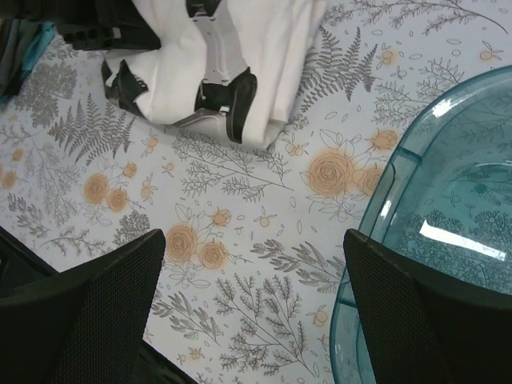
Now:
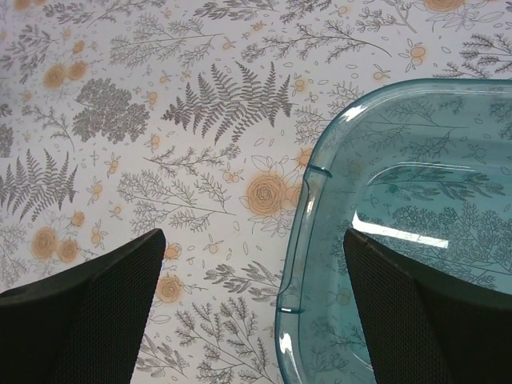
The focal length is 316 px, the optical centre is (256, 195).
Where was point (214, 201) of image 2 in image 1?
[273, 172]
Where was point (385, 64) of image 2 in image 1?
[497, 42]
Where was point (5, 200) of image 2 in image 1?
[63, 141]
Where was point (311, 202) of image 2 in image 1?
[394, 190]
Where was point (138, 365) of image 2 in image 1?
[171, 324]
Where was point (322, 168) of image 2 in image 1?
[416, 154]
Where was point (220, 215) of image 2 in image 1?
[277, 188]
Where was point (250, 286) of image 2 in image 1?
[299, 267]
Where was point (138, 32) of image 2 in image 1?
out of view
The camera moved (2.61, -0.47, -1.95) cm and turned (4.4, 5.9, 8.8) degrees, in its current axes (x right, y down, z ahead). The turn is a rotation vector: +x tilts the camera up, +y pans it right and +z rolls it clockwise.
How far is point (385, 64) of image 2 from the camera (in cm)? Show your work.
In image 1: (497, 42)
Lens distortion: small
Without the rotation = (497, 42) rotated by (-4.4, -5.9, -8.8) degrees = (421, 51)
Disparity in x = 421 - 385 = 36 px
Pixels from centre = 421 - 256 = 165 px
Depth = (focal length * move right - pixels from centre * move ahead) / disparity = (316 * 2.61 - 165 * (-1.95)) / 36 = (824.76 - (-321.75)) / 36 = 1146.51 / 36 = 31.8 cm
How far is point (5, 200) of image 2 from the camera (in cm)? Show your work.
In image 1: (63, 141)
Lens distortion: small
Without the rotation = (63, 141) rotated by (-4.4, -5.9, -8.8) degrees = (12, 197)
Disparity in x = 12 - 5 = 7 px, too small to triangulate
Depth by eye: about 42.3 cm
